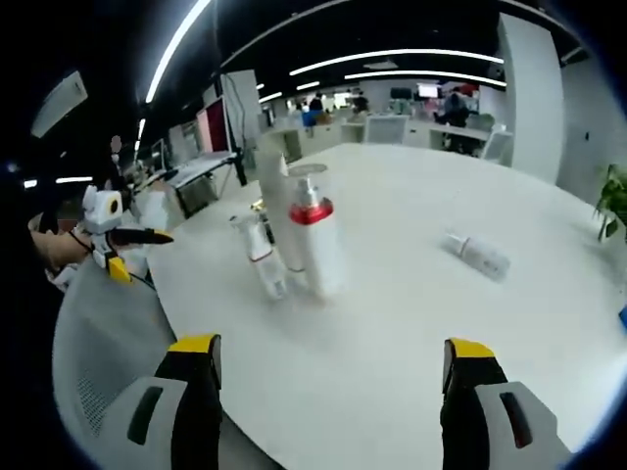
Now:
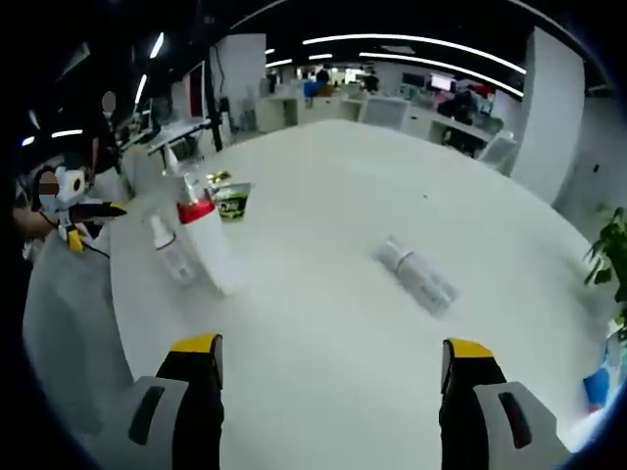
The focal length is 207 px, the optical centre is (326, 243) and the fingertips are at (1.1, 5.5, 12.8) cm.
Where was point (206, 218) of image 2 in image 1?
[325, 219]
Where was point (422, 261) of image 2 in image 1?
[479, 243]
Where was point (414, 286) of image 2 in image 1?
[478, 262]
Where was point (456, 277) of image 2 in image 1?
[506, 249]
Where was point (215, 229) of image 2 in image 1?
[331, 230]
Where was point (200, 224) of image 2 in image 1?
[321, 225]
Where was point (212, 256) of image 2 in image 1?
[326, 257]
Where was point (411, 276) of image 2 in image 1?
[474, 255]
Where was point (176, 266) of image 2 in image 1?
[272, 279]
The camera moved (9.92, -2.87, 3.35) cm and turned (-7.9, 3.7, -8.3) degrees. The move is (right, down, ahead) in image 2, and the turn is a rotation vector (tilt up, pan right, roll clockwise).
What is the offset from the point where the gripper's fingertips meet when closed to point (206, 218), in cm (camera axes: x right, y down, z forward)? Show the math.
Match in image 1: (325, 219)
Lens distortion: too large to triangulate
Depth ≈ 15.9 cm
Right of the camera ≈ -10.6 cm
Down from the camera ≈ -2.2 cm
From the fingertips = (right, down, depth) - fingertips = (-10.6, -2.2, 15.9) - (1.1, 5.5, 12.8) = (-11.7, -7.7, 3.1) cm
Between the fingers? no
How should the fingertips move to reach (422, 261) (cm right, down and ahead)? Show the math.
Match in image 1: (479, 243)
Lens distortion: too large to triangulate
Depth ≈ 24.2 cm
Right of the camera ≈ 12.2 cm
Down from the camera ≈ 2.3 cm
From the fingertips = (right, down, depth) - fingertips = (12.2, 2.3, 24.2) - (1.1, 5.5, 12.8) = (11.1, -3.2, 11.4) cm
Between the fingers? no
